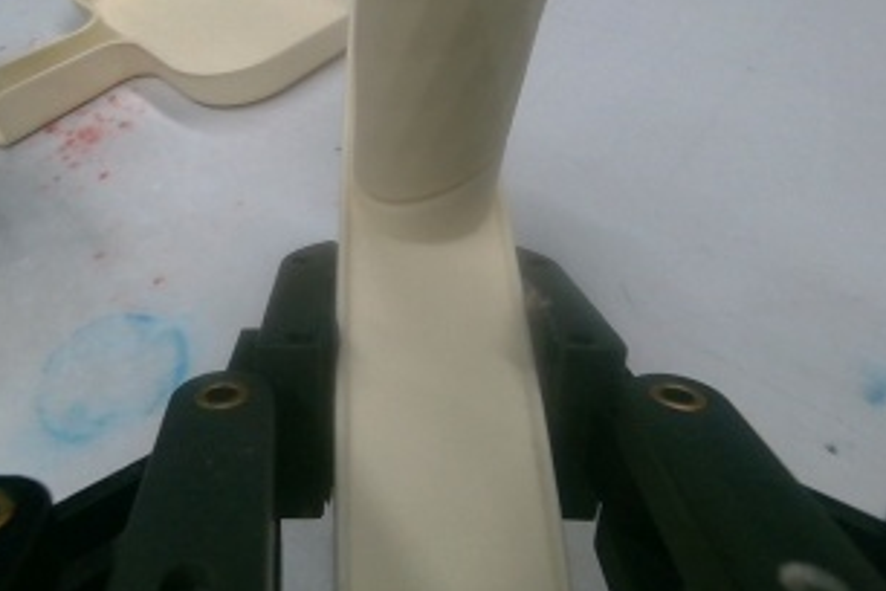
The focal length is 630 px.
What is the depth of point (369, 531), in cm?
7.1
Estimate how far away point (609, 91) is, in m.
0.245
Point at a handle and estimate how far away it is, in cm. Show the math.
Position in the image: (1, 105)
Edges: (32, 54), (62, 114)
Size in the image = √((62 - 32)² + (114 - 54)²) = 67 px
Actual size ≈ 3.1 cm
Distance from the camera = focal length · actual size / size in the image = 630 · 3.1 / 67 = 29.1 cm
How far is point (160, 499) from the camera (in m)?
0.056
